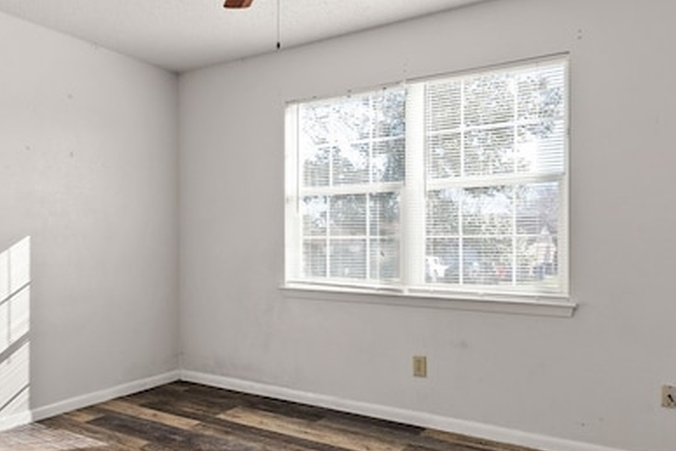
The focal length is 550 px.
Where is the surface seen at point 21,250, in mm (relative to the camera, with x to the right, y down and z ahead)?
(-2080, 167, 3494)

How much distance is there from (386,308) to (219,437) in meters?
1.34

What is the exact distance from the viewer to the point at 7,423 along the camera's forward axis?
336cm

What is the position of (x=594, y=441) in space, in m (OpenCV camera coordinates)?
(1.39, 1.17, 2.99)

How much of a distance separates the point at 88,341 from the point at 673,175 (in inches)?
151

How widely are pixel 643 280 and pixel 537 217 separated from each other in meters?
0.63

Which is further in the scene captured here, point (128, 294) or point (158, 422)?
point (128, 294)

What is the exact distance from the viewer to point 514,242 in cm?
328

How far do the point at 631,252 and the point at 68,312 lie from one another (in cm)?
358

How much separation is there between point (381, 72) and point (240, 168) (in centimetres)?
136

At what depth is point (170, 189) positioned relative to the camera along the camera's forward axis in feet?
15.1

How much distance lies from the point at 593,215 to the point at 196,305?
3.08 metres

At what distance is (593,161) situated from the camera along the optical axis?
10.0ft

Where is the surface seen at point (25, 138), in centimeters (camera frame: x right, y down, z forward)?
(-206, -57, 353)

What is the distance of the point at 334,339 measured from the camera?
3.86 metres

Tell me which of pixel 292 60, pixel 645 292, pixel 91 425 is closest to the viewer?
pixel 645 292

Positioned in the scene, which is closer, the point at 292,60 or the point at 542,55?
the point at 542,55

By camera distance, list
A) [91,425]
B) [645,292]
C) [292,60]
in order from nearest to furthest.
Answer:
[645,292], [91,425], [292,60]

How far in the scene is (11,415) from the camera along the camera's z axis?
11.1 feet

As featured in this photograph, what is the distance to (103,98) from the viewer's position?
160 inches

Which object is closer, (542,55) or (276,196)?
(542,55)

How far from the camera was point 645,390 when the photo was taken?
9.47 ft

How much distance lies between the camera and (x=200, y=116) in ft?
15.0
